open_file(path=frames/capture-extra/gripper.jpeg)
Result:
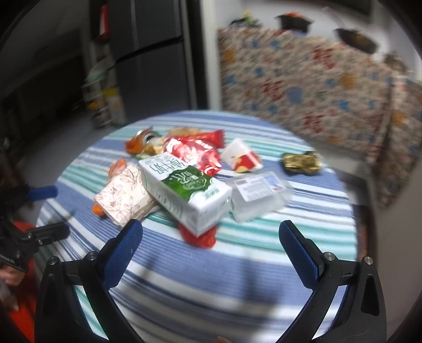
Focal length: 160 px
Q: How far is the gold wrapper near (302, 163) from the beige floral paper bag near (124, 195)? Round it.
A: The actual distance between the gold wrapper near (302, 163) and the beige floral paper bag near (124, 195) is close to 30 centimeters.
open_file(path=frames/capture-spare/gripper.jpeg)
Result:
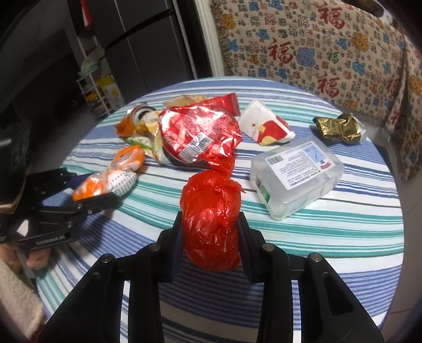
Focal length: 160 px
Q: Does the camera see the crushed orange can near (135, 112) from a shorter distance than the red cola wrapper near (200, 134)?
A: No.
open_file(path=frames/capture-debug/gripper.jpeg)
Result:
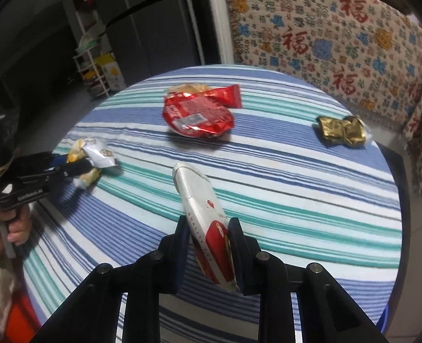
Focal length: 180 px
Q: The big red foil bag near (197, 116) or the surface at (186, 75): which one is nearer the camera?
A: Between the surface at (186, 75) and the big red foil bag near (197, 116), the nearer to the camera turns out to be the big red foil bag near (197, 116).
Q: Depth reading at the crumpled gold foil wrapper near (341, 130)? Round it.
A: The crumpled gold foil wrapper near (341, 130) is at a depth of 19 centimeters.
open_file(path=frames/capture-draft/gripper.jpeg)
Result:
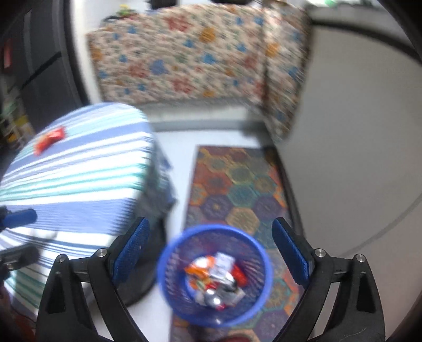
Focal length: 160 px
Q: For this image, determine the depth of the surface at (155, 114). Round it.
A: The surface at (155, 114) lies at roughly 95 centimeters from the camera.
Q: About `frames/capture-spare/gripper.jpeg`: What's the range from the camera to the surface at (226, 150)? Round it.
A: The z-distance from the camera to the surface at (226, 150) is 17 centimeters.
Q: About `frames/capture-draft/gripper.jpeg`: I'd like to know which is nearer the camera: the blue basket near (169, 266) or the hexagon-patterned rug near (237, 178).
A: The blue basket near (169, 266) and the hexagon-patterned rug near (237, 178) differ in depth, and the closer of them is the blue basket.
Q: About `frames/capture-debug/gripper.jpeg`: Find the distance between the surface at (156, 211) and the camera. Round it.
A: The photo places the surface at (156, 211) at a depth of 17 centimeters.
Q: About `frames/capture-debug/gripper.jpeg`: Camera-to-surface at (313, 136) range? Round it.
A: The camera's distance to the surface at (313, 136) comes out to 21 centimeters.
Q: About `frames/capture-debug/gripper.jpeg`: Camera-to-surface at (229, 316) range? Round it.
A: From where the picture was taken, the surface at (229, 316) is about 10 centimeters away.
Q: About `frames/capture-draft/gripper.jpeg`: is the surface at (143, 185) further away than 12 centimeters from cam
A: Yes.
